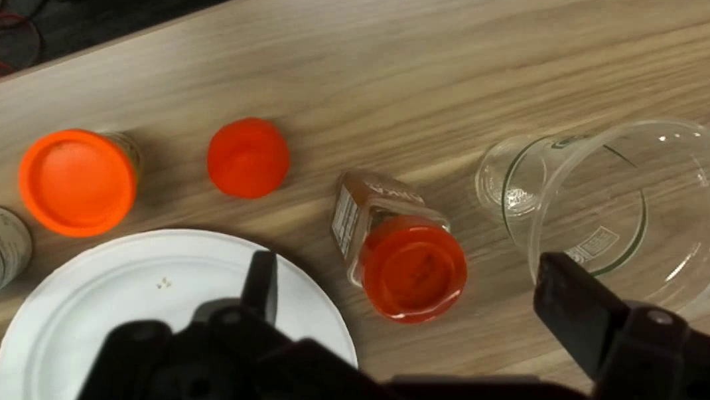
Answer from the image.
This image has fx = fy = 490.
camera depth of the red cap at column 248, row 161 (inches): 9.5
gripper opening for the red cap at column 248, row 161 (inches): 1.7
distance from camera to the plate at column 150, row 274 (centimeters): 29.7
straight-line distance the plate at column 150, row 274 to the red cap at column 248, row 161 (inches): 4.3
